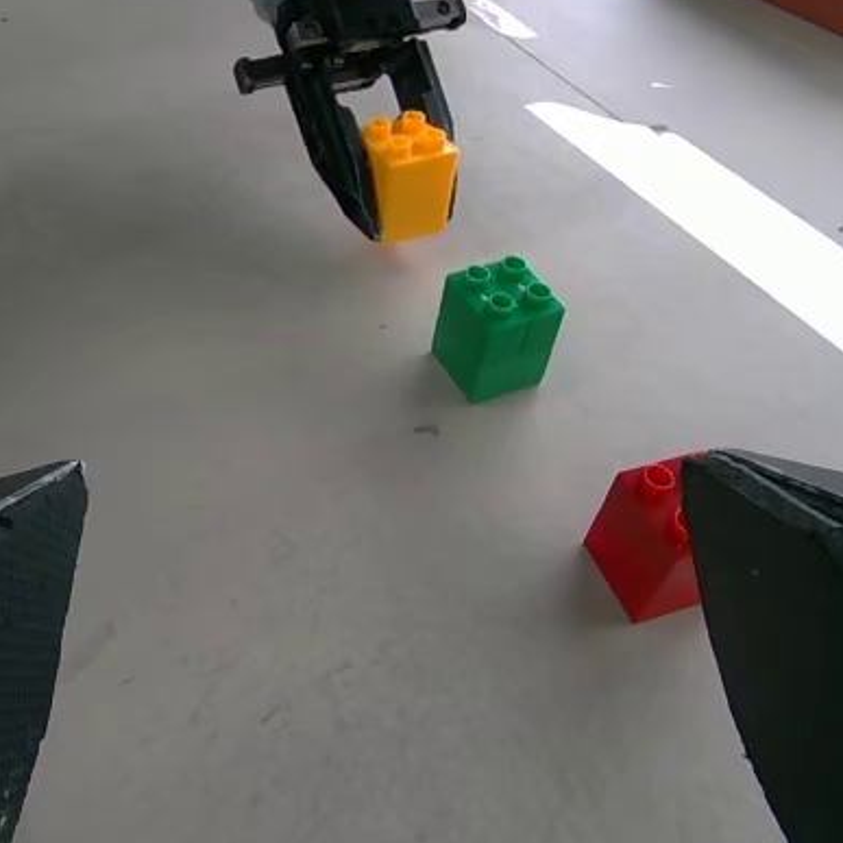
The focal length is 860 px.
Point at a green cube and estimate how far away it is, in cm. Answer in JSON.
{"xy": [497, 314], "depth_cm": 28.1}
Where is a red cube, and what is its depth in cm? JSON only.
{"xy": [639, 536], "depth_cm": 23.9}
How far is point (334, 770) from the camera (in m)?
0.217
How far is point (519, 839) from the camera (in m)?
0.206
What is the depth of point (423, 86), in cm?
35.2
